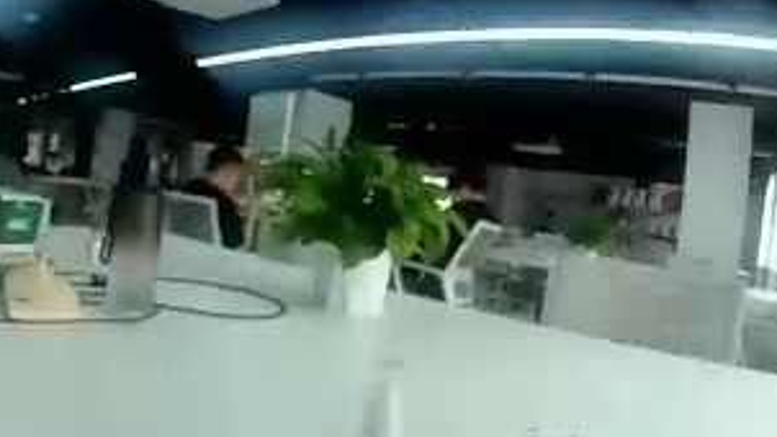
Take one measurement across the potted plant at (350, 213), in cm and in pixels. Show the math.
Physical size: about 21.3 cm
Edge pixels: (318, 242), (412, 161)
Size in pixels = sqrt((412 - 318)^2 + (242 - 161)^2) = 124 px
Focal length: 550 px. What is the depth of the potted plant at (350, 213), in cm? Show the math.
Distance = focal length * physical size / size in pixels = 550 * 21.3 / 124 = 94.5 cm
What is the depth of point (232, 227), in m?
3.03
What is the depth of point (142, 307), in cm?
74.5
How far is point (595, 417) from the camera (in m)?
0.58
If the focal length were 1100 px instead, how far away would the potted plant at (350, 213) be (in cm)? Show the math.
Distance = focal length * physical size / size in pixels = 1100 * 21.3 / 124 = 189.0 cm
